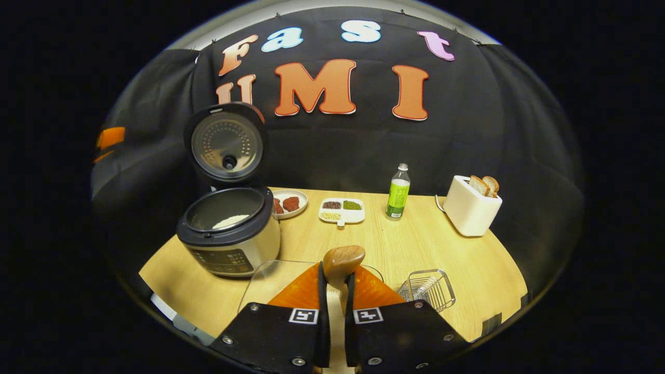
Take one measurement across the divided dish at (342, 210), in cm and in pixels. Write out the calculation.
Actual size ≈ 16.6 cm
Edges: (318, 212), (364, 212)
Size in pixels = 364 - 318 = 46 px
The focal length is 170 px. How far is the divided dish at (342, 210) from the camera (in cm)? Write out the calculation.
Depth = focal length * actual size / size in pixels = 170 * 16.6 / 46 = 61.3 cm
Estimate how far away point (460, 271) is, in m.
0.280
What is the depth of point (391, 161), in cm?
74.1
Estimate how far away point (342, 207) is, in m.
0.618
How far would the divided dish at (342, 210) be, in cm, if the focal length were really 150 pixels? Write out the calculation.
Depth = focal length * actual size / size in pixels = 150 * 16.6 / 46 = 54.1 cm
